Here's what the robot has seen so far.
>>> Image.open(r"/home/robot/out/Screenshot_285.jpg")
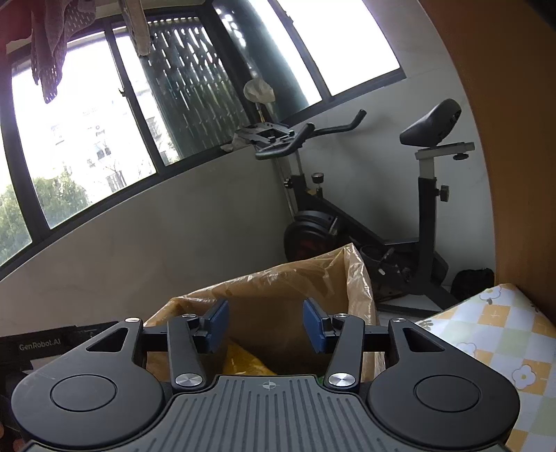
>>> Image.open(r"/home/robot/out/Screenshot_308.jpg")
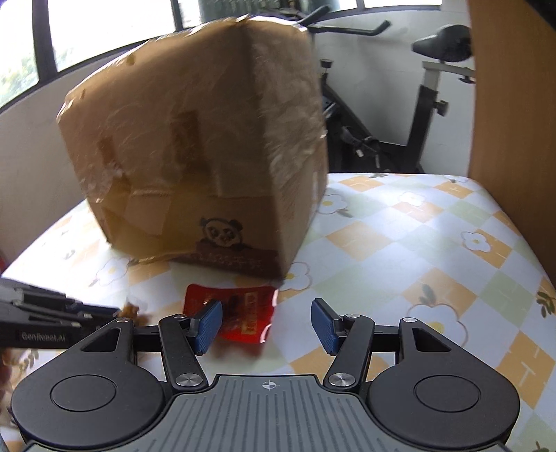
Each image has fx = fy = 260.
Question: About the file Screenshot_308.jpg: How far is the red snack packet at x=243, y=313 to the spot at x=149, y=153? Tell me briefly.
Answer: About 6.2 inches apart.

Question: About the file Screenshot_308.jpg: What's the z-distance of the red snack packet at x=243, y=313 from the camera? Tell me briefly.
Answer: 8.2 inches from the camera.

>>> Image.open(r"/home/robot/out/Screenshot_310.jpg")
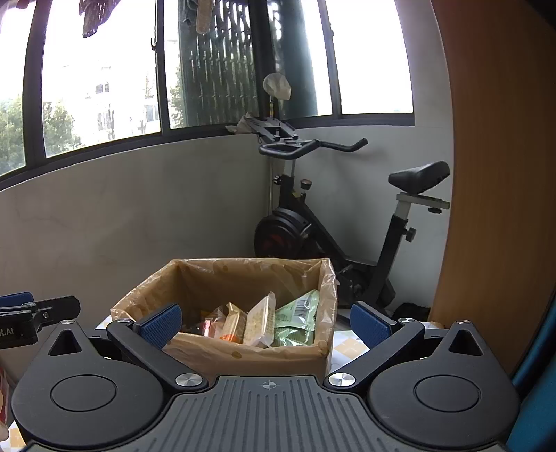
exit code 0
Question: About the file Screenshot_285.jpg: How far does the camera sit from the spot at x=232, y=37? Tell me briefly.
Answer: Approximately 54.5 inches.

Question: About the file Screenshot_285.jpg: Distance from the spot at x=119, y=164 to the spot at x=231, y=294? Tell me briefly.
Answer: I'd say 45.8 inches.

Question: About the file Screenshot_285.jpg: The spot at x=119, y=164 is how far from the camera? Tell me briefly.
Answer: Its depth is about 44.6 inches.

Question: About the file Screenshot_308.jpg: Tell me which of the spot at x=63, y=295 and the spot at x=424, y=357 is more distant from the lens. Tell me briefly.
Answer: The spot at x=63, y=295, I'd say.

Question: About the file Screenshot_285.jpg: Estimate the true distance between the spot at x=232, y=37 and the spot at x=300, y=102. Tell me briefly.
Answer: roughly 29.8 inches

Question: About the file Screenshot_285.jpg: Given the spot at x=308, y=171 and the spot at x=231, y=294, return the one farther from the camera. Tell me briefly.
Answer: The more distant is the spot at x=308, y=171.

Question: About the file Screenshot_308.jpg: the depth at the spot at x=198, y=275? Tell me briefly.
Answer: Depth: 10.5 inches.

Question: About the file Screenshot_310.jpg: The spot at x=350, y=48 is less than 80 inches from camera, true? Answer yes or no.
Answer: Yes.

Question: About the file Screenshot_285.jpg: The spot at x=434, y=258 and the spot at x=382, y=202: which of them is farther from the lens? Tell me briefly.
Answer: The spot at x=382, y=202 is further.

